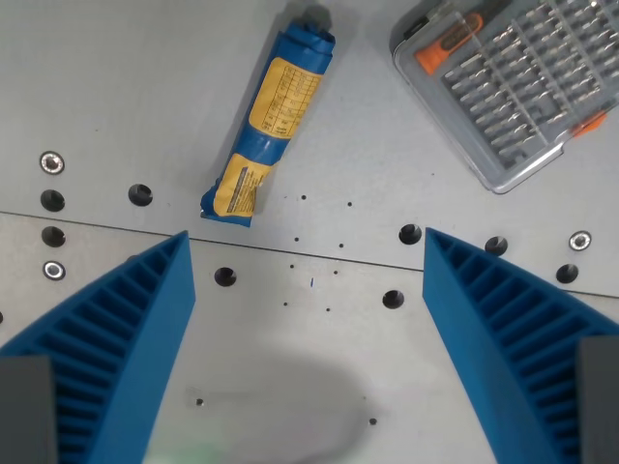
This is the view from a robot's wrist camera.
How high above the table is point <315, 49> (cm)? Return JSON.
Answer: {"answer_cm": 3.3}
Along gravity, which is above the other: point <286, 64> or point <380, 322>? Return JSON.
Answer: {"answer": "point <286, 64>"}
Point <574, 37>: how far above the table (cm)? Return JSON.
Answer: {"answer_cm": 1.5}
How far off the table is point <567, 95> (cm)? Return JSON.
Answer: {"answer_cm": 1.6}
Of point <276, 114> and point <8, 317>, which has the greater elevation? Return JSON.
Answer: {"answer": "point <276, 114>"}
